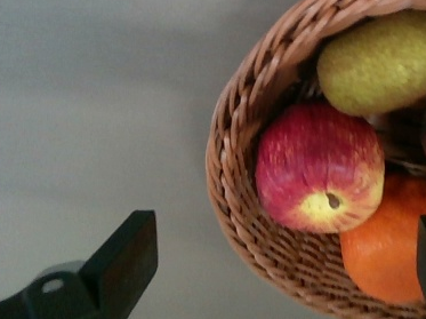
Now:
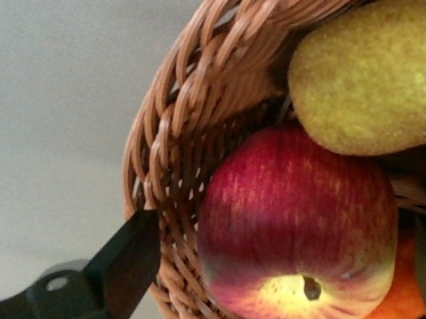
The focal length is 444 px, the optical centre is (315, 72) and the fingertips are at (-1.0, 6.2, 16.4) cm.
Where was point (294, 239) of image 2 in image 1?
[328, 169]
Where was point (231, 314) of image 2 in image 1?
[275, 226]
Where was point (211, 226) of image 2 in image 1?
[272, 165]
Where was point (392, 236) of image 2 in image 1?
[382, 168]
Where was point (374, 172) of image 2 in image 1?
[370, 129]
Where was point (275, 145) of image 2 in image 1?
[309, 114]
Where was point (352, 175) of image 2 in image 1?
[358, 131]
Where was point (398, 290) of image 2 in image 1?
[384, 205]
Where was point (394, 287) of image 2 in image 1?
[382, 202]
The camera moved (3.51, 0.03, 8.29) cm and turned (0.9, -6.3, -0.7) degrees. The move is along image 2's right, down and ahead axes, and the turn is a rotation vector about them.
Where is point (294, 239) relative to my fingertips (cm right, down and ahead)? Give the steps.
Same point in image 1: (328, 169)
Lens distortion: small
With the camera's turn undone = (328, 169) rotated by (-0.9, 6.3, 0.7) degrees = (376, 178)
Disparity in x = 376 - 294 = 82 px
Pixels from centre = 376 - 315 = 61 px
Depth = (focal length * move right - pixels from centre * move ahead) / disparity = (444 * 3.51 - 61 * 8.29) / 82 = (1558.44 - 505.69) / 82 = 1052.75 / 82 = 12.8 cm
Right of the camera = (x - centre x) * depth / focal length = (294 - 315) * 12.8 / 444 = -0.6 cm
Down from the camera = (y - centre y) * depth / focal length = (239 - 72) * 12.8 / 444 = 4.8 cm
From the fingertips = (right, down, depth) - fingertips = (-0.6, 4.8, 12.8) - (-1.0, 6.2, 16.4) = (0.4, -1.4, -3.6) cm
Would closing now pinch that exact spot? maybe
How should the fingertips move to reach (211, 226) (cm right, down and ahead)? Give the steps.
Same point in image 1: (272, 165)
Lens distortion: small
With the camera's turn undone = (272, 165) rotated by (-0.9, 6.3, 0.7) degrees = (320, 172)
Disparity in x = 320 - 211 = 109 px
Pixels from centre = 320 - 315 = 5 px
Depth = (focal length * move right - pixels from centre * move ahead) / disparity = (444 * 3.51 - 5 * 8.29) / 109 = (1558.44 - 41.45) / 109 = 1516.99 / 109 = 13.9 cm
Right of the camera = (x - centre x) * depth / focal length = (211 - 315) * 13.9 / 444 = -3.3 cm
Down from the camera = (y - centre y) * depth / focal length = (226 - 72) * 13.9 / 444 = 4.8 cm
From the fingertips = (right, down, depth) - fingertips = (-3.3, 4.8, 13.9) - (-1.0, 6.2, 16.4) = (-2.3, -1.4, -2.5) cm
Would closing now pinch that exact spot? maybe
